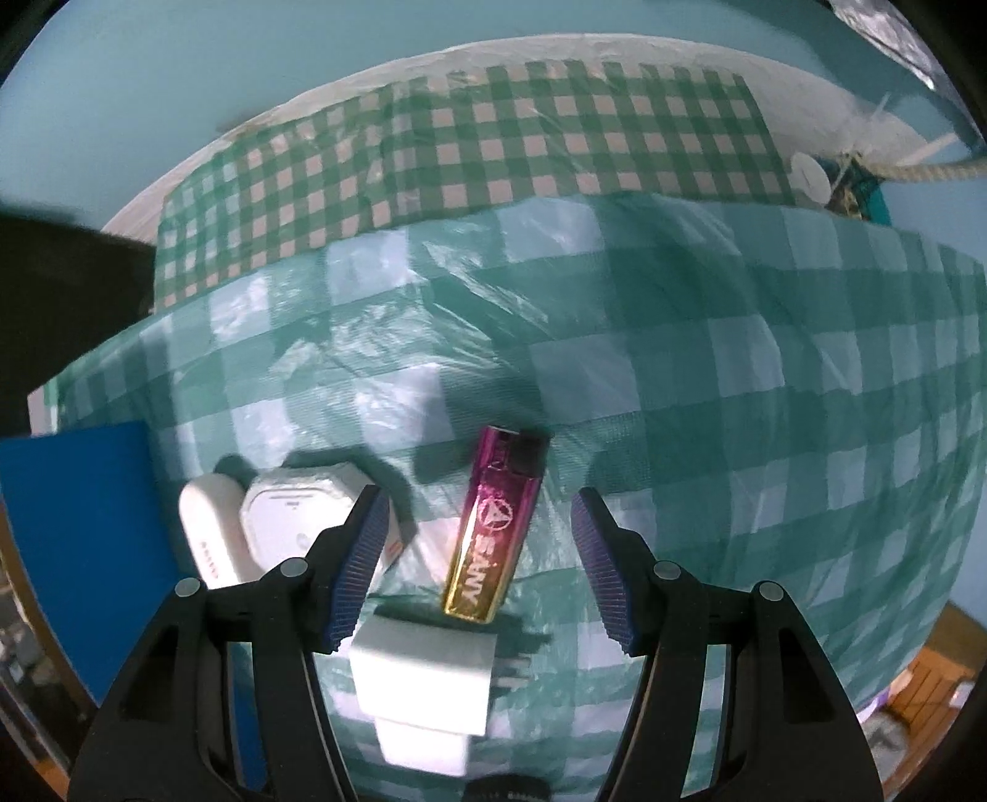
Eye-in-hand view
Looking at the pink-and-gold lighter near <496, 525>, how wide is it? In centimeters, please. 2.4 cm
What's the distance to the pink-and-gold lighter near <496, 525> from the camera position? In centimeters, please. 12.5 cm
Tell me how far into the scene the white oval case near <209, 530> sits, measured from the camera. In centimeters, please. 12.8 cm
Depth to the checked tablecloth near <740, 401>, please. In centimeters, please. 11.9 cm
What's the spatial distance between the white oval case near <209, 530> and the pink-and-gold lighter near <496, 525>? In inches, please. 4.9 in
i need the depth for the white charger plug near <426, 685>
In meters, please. 0.115 m
